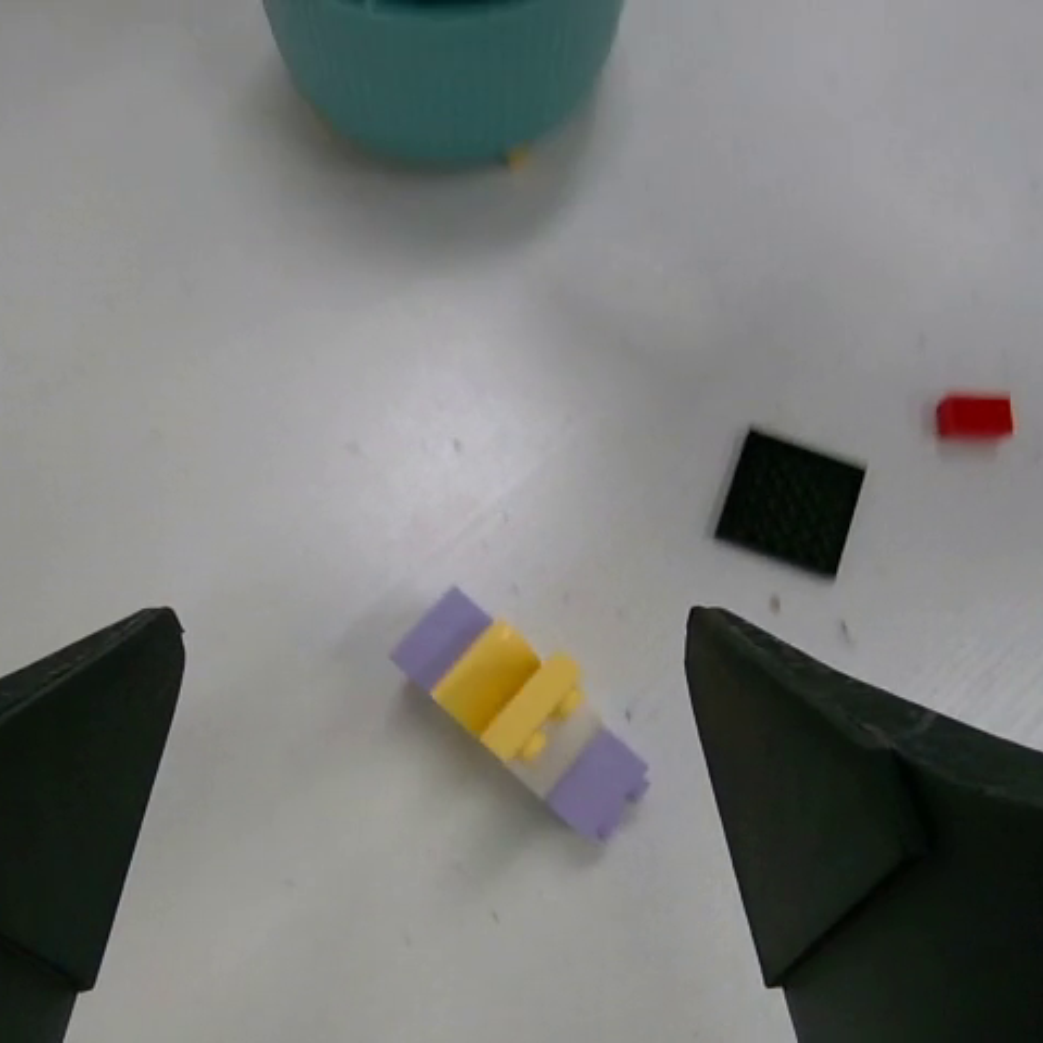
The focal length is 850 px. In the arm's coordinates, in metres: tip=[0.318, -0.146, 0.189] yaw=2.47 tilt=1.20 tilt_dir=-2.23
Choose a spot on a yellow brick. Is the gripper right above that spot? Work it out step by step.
Yellow brick: pixel (500, 661)
Going straight down, the gripper lands at: (455, 702)
Offset right in the image ≈ 0.013 m
Offset up in the image ≈ 0.012 m
Image right, in the arm's axes = (cos(yaw), sin(yaw)) = (cos(2.47), sin(2.47)) = (-0.783, 0.622)
Image up, in the arm's axes = (-sin(yaw), cos(yaw)) = (-0.622, -0.783)
Move = offset right × image right + offset up × image up = 0.013 × (-0.783, 0.622) + 0.012 × (-0.622, -0.783) = (-0.018, -0.001) m
Goal = tip + move = (0.318, -0.146) + (-0.018, -0.001) = (0.300, -0.147) m
Length of the move = √((-0.018)² + (-0.001)²) = 0.018 m
Lined up (within 0.02 m)? 0.018 < 0.02, so yes
